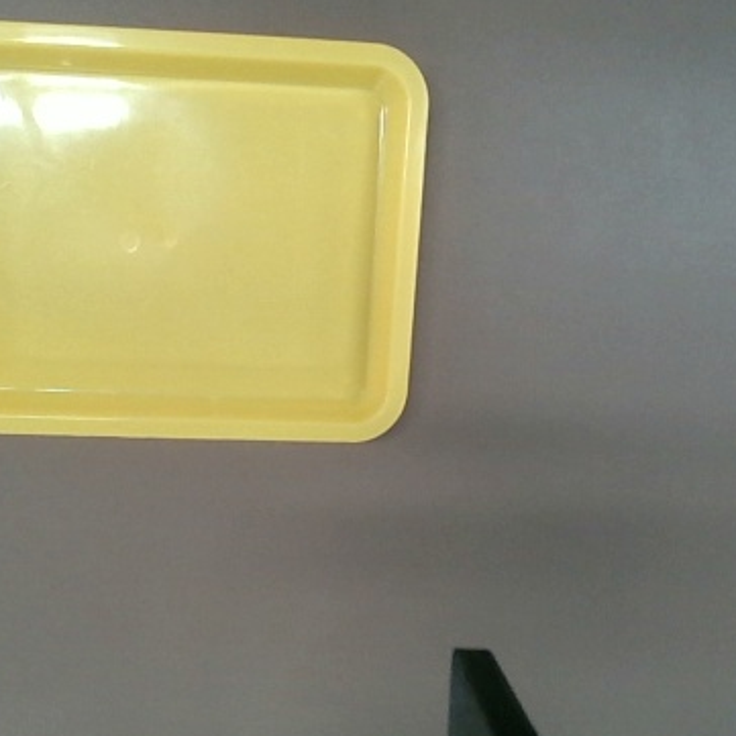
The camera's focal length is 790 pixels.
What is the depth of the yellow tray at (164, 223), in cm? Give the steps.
True size ≈ 26.2 cm
Edge pixels: (153, 435), (168, 34)
Apparent size = sqrt((168 - 153)^2 + (435 - 34)^2) = 401 px
Distance from the camera = focal length * true size / apparent size = 790 * 26.2 / 401 = 51.6 cm
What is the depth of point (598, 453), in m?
0.591
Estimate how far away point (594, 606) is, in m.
0.614
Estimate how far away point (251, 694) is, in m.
0.612
